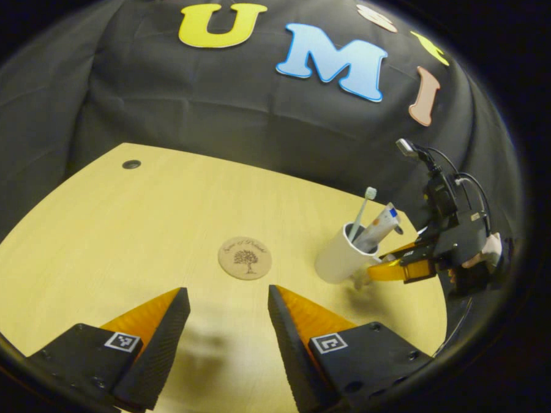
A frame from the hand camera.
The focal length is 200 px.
the point at [312, 85] range from camera = 58.7 cm
sensor-to-point at [224, 269] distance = 30.9 cm
depth reading for the point at [145, 342] = 5.8 cm
depth at the point at [136, 163] = 46.8 cm
the point at [315, 74] or the point at [162, 175] farther away = The point at [315, 74]
the point at [120, 227] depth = 28.7 cm
